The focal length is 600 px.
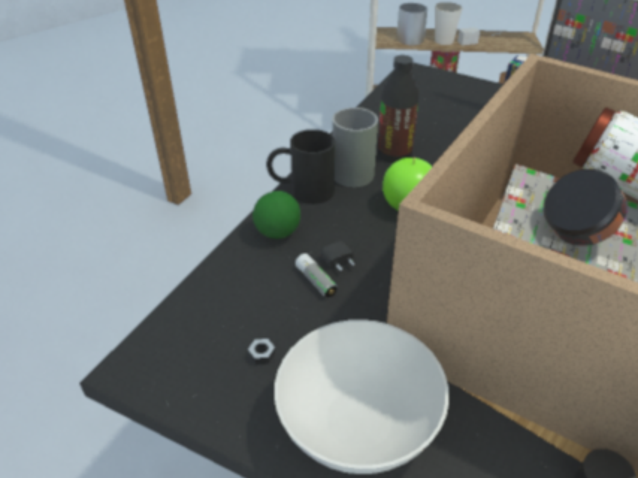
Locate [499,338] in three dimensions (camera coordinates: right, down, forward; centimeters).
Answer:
(18.1, 9.9, 58.8)

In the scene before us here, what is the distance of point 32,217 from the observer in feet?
6.251

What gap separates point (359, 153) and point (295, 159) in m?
0.102

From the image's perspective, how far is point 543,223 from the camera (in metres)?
0.695

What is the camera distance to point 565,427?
0.609 m

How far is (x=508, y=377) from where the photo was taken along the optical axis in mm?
612

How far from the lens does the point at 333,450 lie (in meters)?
0.607

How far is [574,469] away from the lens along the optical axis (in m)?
0.592

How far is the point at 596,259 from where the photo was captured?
2.176 ft

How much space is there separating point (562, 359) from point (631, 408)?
0.249 feet

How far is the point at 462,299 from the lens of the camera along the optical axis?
586 mm

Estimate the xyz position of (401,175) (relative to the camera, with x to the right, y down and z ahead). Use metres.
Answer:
(0.119, -0.091, 0.853)

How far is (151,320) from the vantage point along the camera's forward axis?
747 mm

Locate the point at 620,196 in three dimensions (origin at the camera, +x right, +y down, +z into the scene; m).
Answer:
(0.325, -0.046, 0.626)
